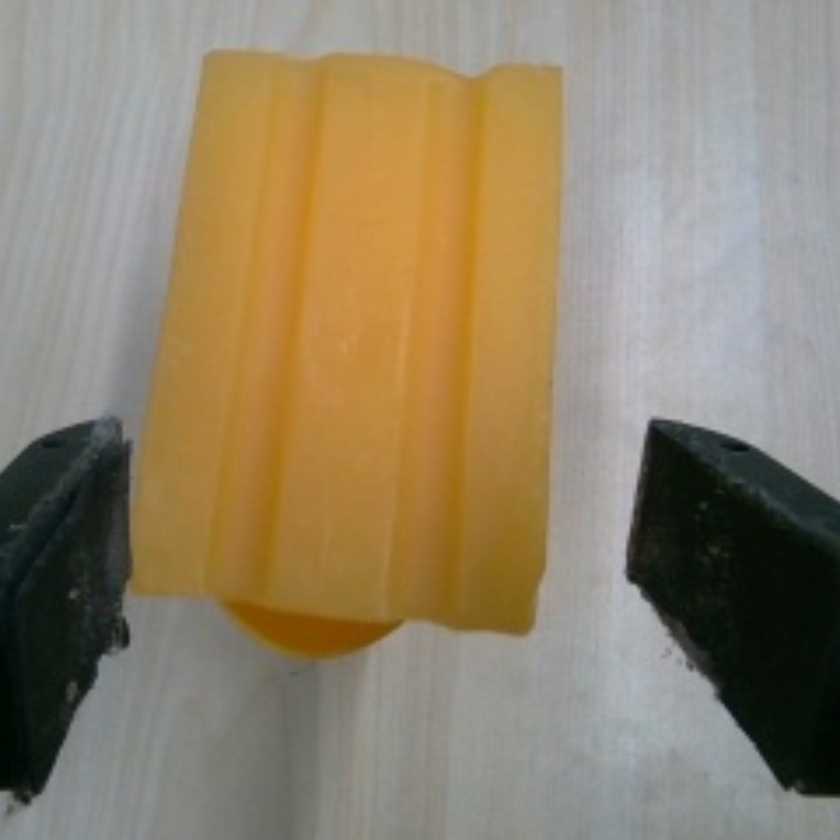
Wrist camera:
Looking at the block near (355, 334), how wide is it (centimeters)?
6.9 cm

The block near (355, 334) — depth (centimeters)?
13.3 cm

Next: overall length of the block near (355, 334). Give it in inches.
4.6 in

